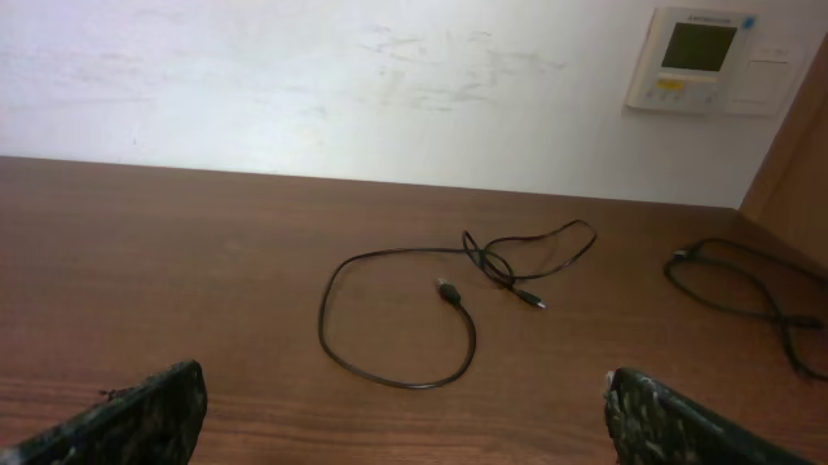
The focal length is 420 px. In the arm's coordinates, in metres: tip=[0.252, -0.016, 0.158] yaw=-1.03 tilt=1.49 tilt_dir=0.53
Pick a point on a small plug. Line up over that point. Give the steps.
Small plug: at (446, 289)
Spot straight below the gripper: below the image
Offset right in the image: about 0.046 m
Offset up in the image: about 0.257 m
Image right, in the arm's axes = (cos(yaw), sin(yaw)) = (cos(-1.03), sin(-1.03)) = (0.515, -0.857)
Image up, in the arm's axes = (-sin(yaw), cos(yaw)) = (0.857, 0.515)
Move = offset right * image right + offset up * image up = 0.046 * (0.515, -0.857) + 0.257 * (0.857, 0.515) = (0.244, 0.093) m
Target = tip + move = (0.252, -0.016) + (0.244, 0.093) = (0.496, 0.077) m
Length of the move = sqrt(0.244^2 + 0.093^2) = 0.261 m
Lined up to begin with (within 0.02 m)? 0.261 >= 0.02, so no
